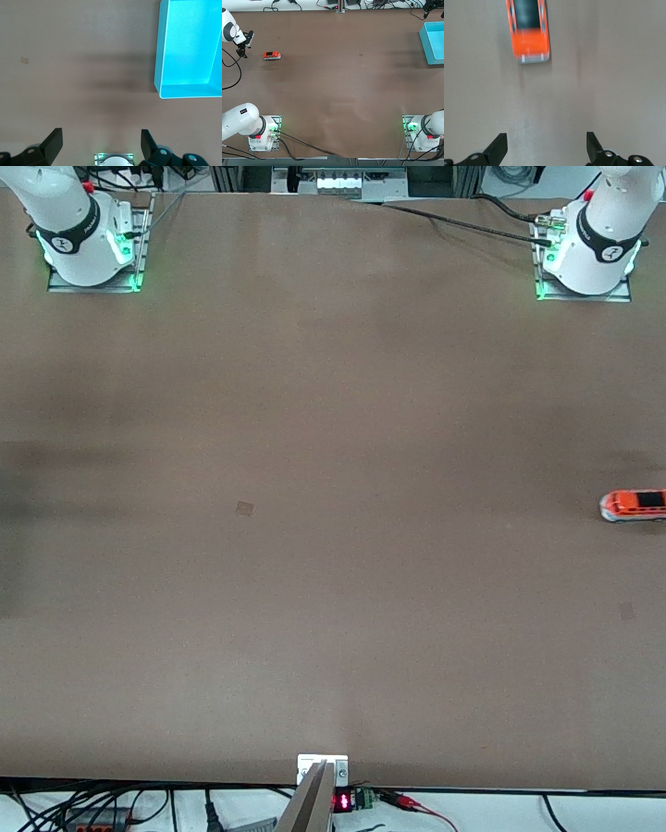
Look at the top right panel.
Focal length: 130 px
Q: how to center the jaws on the bus near 528,33? left or right, up or down, how much
1. left by 0.026 meters / up by 0.129 meters
2. right by 0.026 meters / up by 0.129 meters
3. left by 0.026 meters / down by 0.129 meters
4. right by 0.026 meters / down by 0.129 meters
A: 1
Q: Tool tip moves 0.01 meters along its heading. Still short of the bus near 528,33 afterwards?
1. Yes
2. No
A: 1
